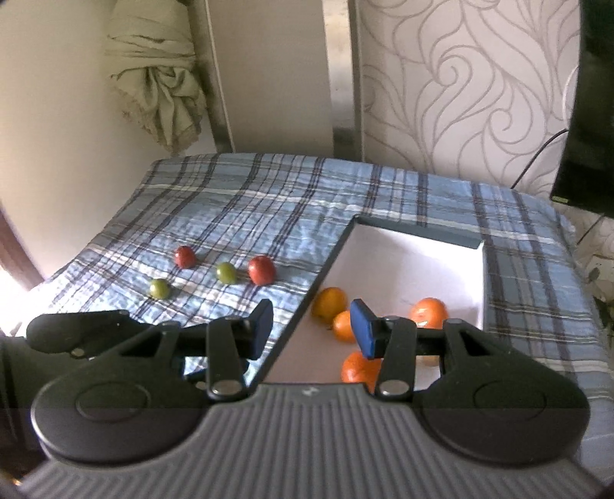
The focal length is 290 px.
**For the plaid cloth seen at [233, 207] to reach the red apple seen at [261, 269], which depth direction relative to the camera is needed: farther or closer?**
closer

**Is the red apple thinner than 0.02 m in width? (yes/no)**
No.

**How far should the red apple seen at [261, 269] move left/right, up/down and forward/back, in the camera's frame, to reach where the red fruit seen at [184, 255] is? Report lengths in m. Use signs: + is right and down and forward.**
-0.115, -0.012, +0.037

